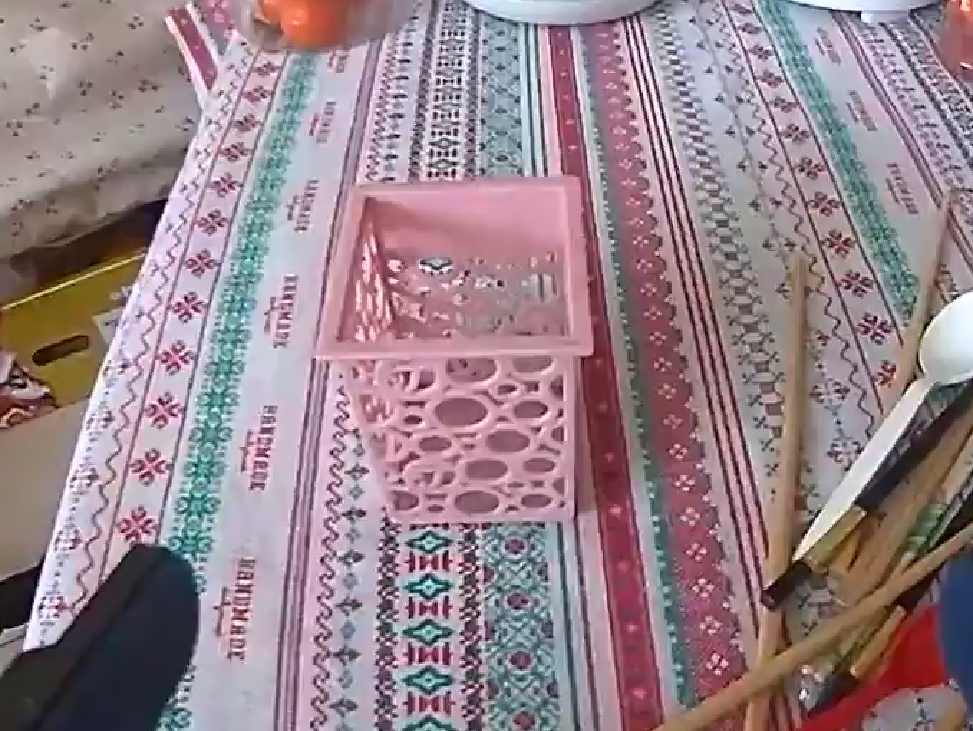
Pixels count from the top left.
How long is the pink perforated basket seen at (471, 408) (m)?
0.118 m
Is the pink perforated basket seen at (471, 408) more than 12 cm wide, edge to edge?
No
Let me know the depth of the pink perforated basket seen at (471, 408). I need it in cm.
26.6 cm
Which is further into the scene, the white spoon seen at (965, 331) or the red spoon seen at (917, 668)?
The white spoon
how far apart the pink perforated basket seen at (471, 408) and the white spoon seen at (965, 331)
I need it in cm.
22.5 cm
